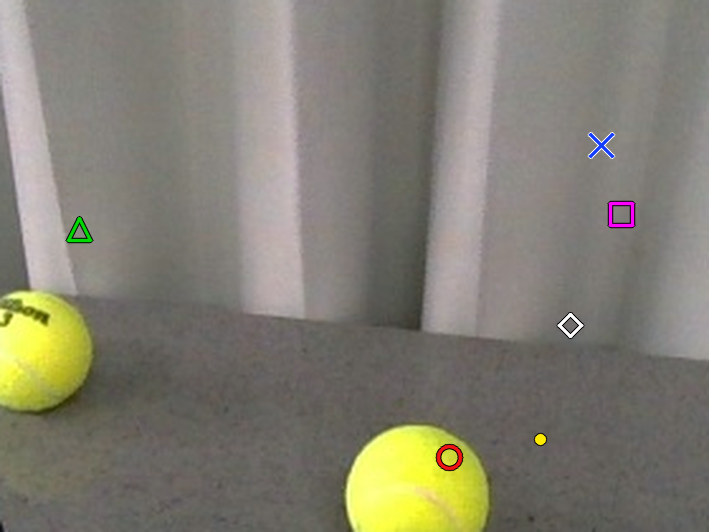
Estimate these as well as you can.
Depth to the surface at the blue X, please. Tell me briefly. About 62.9 cm from the camera.
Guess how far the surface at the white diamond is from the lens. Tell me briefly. Roughly 69.4 cm.
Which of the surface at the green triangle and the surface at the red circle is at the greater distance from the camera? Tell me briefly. The surface at the green triangle is farther.
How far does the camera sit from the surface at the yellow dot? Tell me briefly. About 58.0 cm.
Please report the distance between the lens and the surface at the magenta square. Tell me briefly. It's roughly 65.3 cm from the lens.
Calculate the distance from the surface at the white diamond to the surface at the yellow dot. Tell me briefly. 13.5 cm
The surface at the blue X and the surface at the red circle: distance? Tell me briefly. I get 25.6 cm.
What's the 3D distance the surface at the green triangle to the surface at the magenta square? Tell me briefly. approx 35.7 cm
